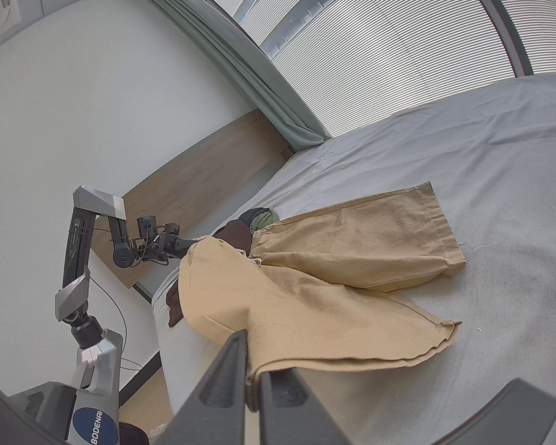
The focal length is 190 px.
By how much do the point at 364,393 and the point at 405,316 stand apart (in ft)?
0.309

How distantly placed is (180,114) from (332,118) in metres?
1.026

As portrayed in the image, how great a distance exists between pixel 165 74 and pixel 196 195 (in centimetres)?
93.9

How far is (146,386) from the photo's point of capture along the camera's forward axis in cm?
81.8

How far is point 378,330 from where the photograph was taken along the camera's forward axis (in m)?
0.174

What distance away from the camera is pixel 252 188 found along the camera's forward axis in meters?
1.309

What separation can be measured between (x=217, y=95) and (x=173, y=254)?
4.274 ft

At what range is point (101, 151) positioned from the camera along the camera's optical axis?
77.5 centimetres

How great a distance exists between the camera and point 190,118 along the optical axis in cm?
111.2

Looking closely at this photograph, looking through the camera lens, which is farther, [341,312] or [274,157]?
[274,157]

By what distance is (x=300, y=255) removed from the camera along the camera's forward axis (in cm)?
33.7

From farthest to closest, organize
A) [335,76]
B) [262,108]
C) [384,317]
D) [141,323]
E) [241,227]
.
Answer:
1. [262,108]
2. [335,76]
3. [141,323]
4. [241,227]
5. [384,317]

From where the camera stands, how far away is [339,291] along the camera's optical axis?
0.258 meters

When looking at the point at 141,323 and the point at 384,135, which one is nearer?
the point at 384,135

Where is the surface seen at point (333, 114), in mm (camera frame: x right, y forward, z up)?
(392, 1223, 731)

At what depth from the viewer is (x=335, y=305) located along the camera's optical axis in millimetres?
223

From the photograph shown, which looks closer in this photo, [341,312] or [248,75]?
[341,312]

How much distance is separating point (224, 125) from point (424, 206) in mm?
1317

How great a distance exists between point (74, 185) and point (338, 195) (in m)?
1.265

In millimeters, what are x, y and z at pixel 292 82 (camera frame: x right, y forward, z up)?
(126, 1182, 971)

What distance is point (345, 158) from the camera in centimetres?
76.6

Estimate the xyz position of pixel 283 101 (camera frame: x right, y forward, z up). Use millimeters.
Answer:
(59, 1238, 846)

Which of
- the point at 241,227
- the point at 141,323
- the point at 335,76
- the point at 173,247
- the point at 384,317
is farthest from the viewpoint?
the point at 335,76
